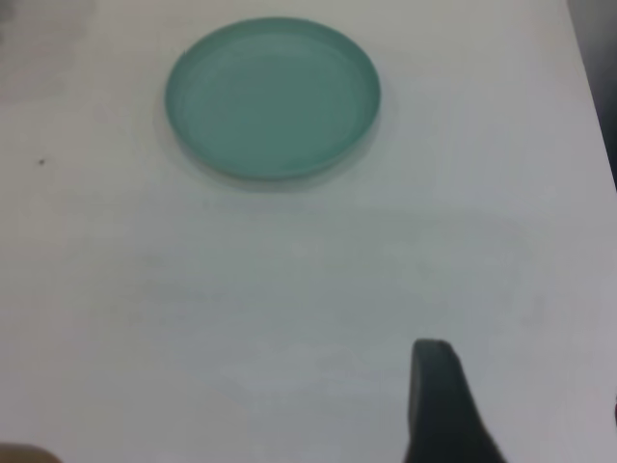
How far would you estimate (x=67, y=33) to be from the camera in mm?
626

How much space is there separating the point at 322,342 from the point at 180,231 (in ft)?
0.512

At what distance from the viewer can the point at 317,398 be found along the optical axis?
43.1cm

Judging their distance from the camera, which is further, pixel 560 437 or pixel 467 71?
pixel 467 71

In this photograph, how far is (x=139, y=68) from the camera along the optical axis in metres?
0.601

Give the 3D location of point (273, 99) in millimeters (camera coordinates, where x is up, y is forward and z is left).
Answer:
(134, 574, 29)

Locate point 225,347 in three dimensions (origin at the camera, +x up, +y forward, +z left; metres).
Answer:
(-0.085, 0.450, 0.060)

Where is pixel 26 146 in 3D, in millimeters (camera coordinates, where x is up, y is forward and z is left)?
(84, 548, 256)

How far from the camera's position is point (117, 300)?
47.0 cm

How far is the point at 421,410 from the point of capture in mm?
96

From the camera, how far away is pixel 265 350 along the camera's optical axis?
0.449m

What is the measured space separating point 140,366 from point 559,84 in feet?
1.563

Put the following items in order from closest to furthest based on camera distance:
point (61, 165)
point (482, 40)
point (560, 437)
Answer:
point (560, 437)
point (61, 165)
point (482, 40)

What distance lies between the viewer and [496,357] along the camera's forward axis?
1.462ft

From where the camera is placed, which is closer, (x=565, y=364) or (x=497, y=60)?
(x=565, y=364)

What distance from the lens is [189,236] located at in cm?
50.0

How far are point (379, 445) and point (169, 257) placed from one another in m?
0.223

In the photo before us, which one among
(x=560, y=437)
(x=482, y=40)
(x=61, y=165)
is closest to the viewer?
(x=560, y=437)

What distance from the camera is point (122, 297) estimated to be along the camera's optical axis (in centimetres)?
47.1

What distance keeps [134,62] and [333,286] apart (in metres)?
0.322

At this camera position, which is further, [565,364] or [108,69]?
[108,69]

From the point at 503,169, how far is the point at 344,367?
9.40 inches
